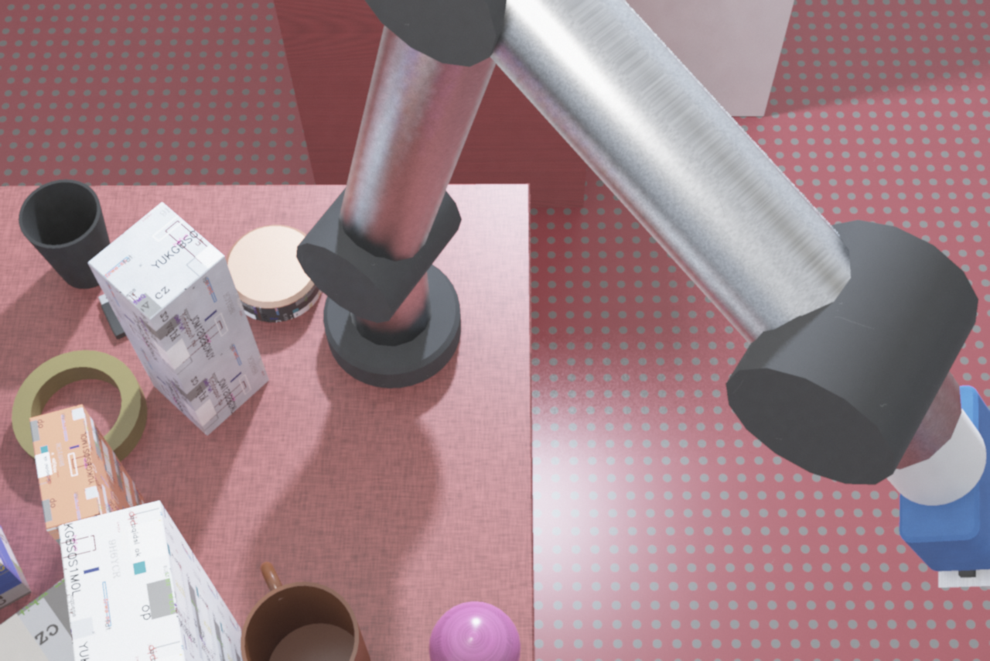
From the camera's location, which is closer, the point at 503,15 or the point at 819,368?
the point at 819,368

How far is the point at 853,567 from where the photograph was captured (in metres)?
2.015

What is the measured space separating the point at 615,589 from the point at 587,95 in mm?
1420

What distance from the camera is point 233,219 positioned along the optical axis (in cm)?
127.4

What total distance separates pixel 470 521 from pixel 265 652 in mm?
195

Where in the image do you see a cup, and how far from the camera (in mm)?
[64,224], 1230 mm

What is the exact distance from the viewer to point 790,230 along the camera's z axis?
2.190 ft

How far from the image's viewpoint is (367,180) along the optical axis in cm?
93.5

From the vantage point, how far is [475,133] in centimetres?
212.6

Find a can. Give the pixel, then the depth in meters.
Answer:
(271, 274), 1.205 meters

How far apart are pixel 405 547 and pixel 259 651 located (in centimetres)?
14.9

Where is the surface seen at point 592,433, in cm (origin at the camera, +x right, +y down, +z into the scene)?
(15.0, 15.9, 212.0)

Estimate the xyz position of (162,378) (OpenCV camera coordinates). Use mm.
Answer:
(-274, 40, 1135)

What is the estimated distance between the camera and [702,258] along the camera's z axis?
0.679m

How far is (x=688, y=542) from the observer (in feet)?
6.683

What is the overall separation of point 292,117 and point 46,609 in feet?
5.000

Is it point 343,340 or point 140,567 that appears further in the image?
point 343,340

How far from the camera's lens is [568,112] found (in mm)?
688

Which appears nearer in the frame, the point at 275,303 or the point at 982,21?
the point at 275,303
